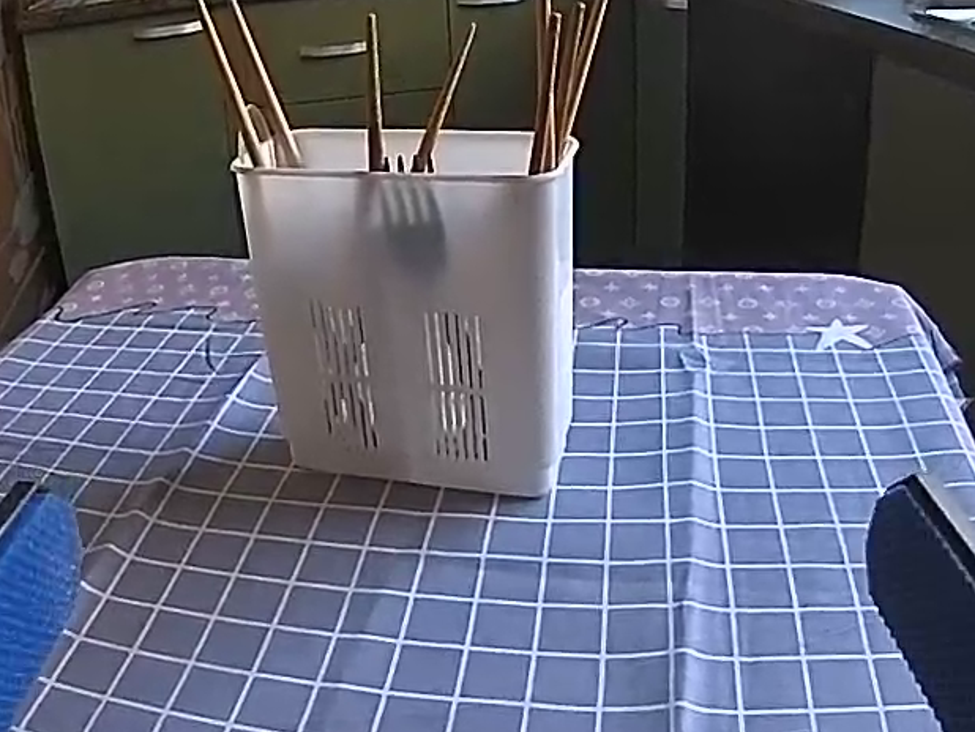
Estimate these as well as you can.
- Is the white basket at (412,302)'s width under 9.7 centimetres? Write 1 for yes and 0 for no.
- 0
